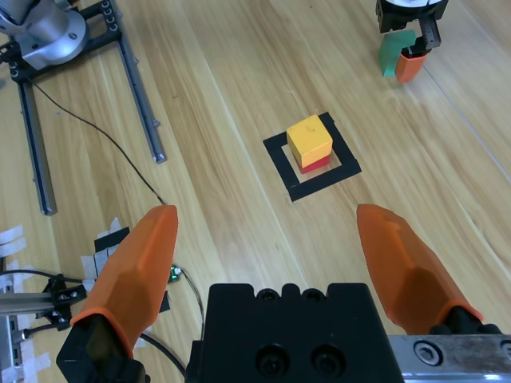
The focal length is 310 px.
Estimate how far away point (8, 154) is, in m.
0.521
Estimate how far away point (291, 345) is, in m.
0.068
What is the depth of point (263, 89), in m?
0.479
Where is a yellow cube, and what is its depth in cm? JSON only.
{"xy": [309, 140], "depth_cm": 35.8}
